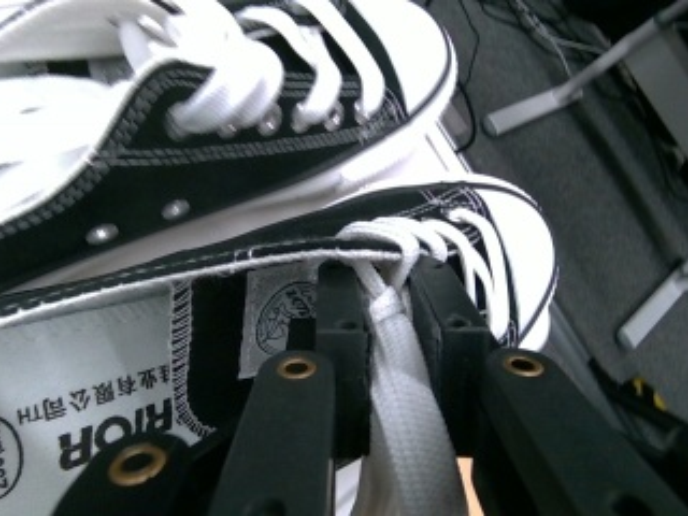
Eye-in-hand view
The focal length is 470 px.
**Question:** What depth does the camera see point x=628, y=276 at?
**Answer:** 1.54 m

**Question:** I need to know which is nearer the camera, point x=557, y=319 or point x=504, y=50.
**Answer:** Point x=557, y=319

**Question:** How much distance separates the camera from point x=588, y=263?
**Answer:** 1.48 m

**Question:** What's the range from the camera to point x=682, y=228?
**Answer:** 1.73 m

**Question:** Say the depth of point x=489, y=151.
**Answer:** 1.45 m

